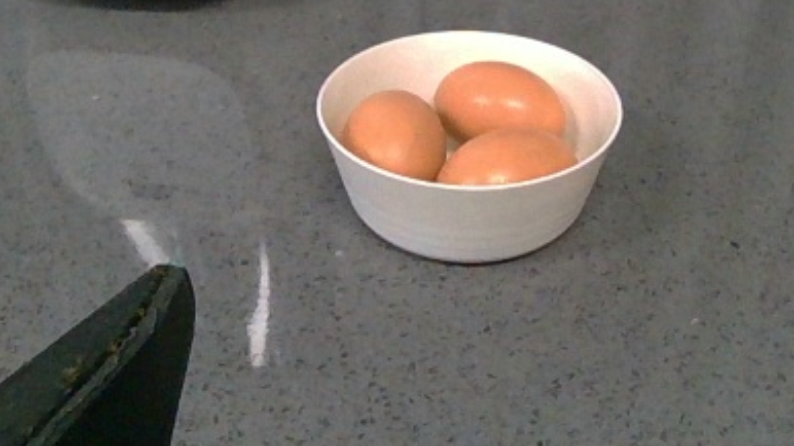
Need depth of the round white bowl located at (472, 200) from the camera. A rough figure will do. Tell me briefly. The round white bowl located at (472, 200) lies at roughly 28 centimeters from the camera.
